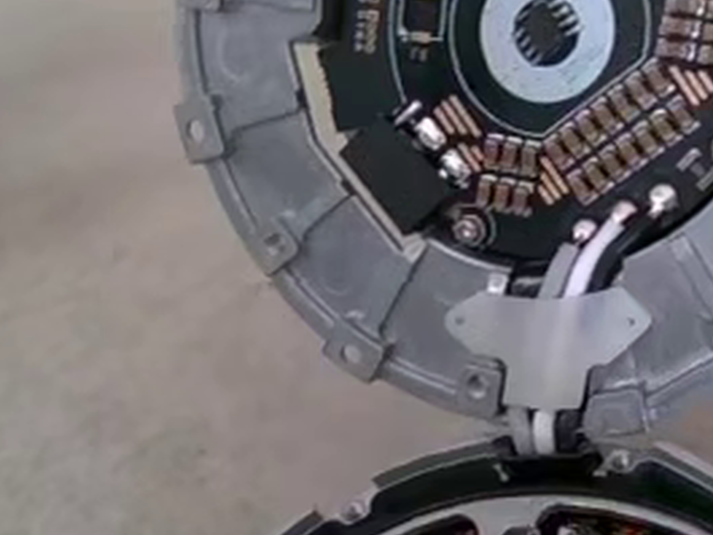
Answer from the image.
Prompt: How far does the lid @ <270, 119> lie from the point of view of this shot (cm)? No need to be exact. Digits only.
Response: 12

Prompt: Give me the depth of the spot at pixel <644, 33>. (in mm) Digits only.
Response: 107

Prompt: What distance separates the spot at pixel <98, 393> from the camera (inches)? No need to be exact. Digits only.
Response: 8

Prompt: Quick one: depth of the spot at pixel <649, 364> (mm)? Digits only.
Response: 107

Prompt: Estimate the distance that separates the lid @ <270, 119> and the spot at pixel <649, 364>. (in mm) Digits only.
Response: 50

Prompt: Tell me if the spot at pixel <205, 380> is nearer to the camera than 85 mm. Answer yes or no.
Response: no

